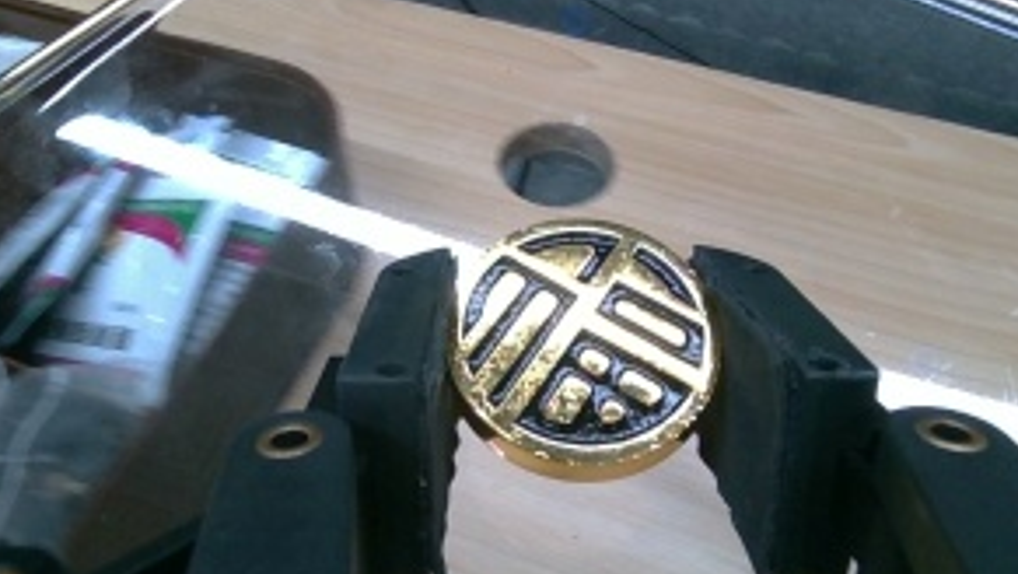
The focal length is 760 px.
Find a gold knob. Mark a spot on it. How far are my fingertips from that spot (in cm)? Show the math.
Where the fingertips would meet: at (566, 296), depth ~ 11.2 cm
Gold knob: at (585, 355), depth ~ 8.6 cm
Forward = object depth - fingertip depth = 8.6 - 11.2 = -2.6 cm
Right of the fingertips ~ 0.0 cm
Down from the fingertips ~ 0.5 cm
Straight-line distance = sqrt(forward**2 + right**2 + down**2) = sqrt((-2.6)**2 + 0.0**2 + 0.5**2) = 2.6 cm
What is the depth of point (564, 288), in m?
0.091
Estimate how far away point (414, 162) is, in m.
0.327
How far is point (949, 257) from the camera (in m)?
0.298
